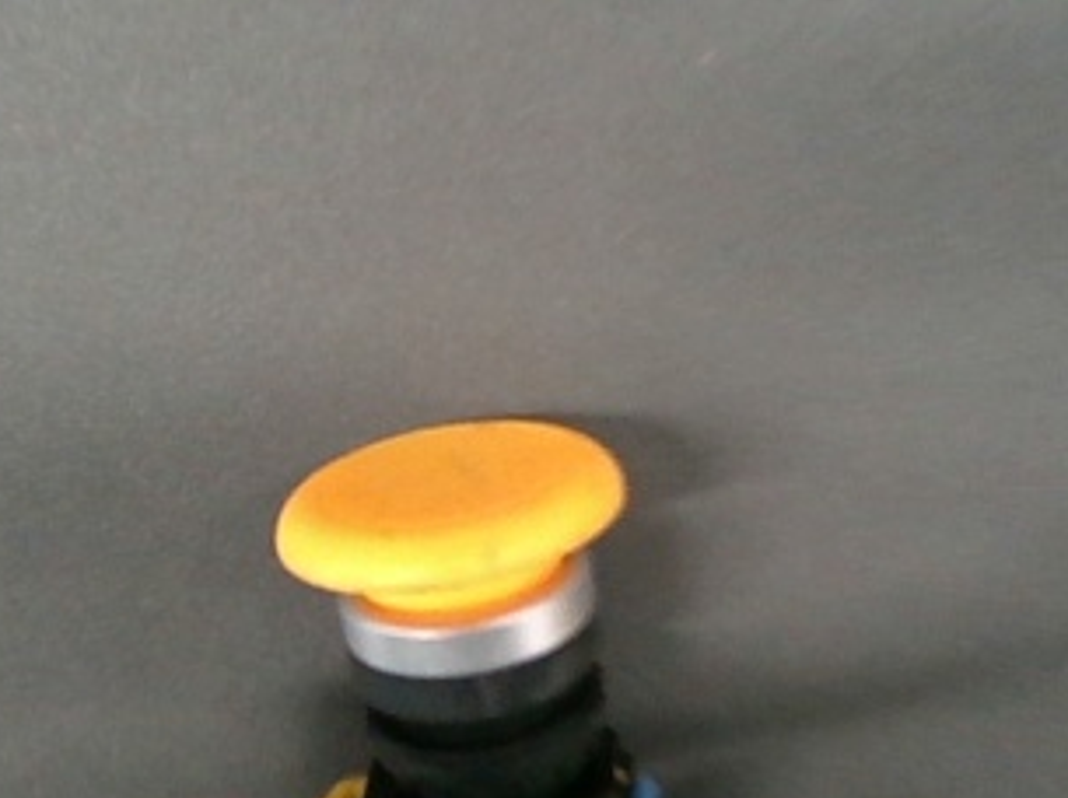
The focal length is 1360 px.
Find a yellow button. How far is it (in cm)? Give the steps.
Pixel: (442, 526)
Endpoints: (299, 574), (618, 468)
Size in the image = sqrt((618 - 299)^2 + (574 - 468)^2) = 336 px
True size: about 3.8 cm
Distance from the camera = focal length * true size / size in the image = 1360 * 3.8 / 336 = 15.4 cm
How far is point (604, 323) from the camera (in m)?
0.17
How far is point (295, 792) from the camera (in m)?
0.19
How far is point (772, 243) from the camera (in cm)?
16.3
